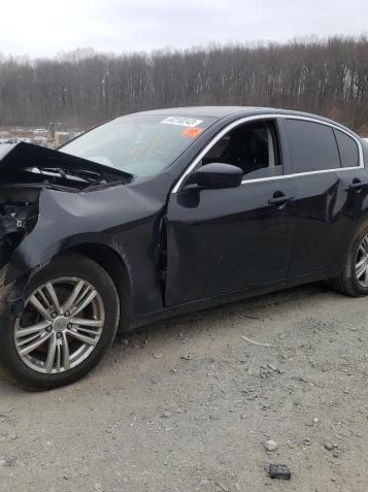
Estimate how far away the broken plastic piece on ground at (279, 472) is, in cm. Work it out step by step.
Endpoints: (268, 470), (291, 472)
Physical size ≈ 10.7 cm
Size in the image = sqrt((291 - 268)^2 + (472 - 470)^2) = 23 px
Focal length ≈ 530 px
Distance = focal length * physical size / size in the image = 530 * 10.7 / 23 = 246.6 cm
